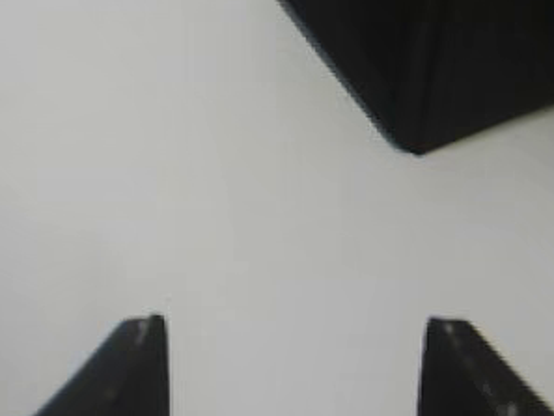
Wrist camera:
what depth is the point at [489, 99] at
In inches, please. That's 17.3 inches.
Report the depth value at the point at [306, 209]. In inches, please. 16.6 inches, roughly.
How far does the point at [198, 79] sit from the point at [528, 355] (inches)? About 8.1 inches, straight-line.
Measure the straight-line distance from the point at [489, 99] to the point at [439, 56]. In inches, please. About 1.9 inches, straight-line.
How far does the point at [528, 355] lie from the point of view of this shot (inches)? Depth: 15.4 inches.
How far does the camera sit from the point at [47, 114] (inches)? The point at [47, 114] sits about 17.3 inches away.
